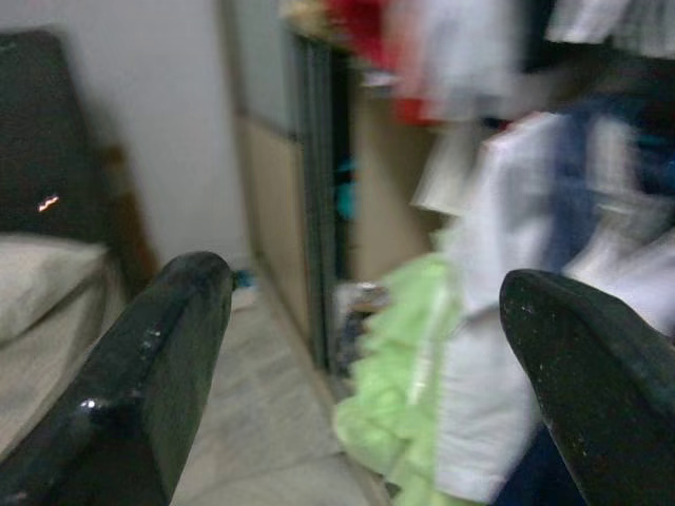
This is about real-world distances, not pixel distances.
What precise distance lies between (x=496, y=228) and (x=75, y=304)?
90.3 centimetres

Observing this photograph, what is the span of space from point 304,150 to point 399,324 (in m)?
0.417

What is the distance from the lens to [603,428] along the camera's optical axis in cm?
6.8

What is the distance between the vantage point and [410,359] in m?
0.748

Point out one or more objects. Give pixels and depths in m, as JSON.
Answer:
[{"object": "light green cloth", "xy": [406, 389], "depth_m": 0.749}, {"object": "open wardrobe", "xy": [316, 191], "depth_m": 0.938}]

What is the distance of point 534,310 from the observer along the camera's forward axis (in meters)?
0.088

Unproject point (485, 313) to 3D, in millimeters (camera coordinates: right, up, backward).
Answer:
(178, -75, -521)

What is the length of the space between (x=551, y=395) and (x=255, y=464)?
41.20 inches

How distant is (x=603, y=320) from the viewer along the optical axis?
2.74 inches

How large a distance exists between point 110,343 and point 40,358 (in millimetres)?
906

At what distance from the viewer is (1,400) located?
0.698 meters

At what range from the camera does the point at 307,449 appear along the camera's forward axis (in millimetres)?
1024

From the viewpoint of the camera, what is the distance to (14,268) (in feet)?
2.787

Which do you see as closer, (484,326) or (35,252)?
(484,326)

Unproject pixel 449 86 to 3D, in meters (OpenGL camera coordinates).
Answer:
(0.130, 0.197, -0.506)

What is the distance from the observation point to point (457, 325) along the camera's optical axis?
2.017ft

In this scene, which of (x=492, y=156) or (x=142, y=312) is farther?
(x=492, y=156)

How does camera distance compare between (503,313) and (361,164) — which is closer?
(503,313)
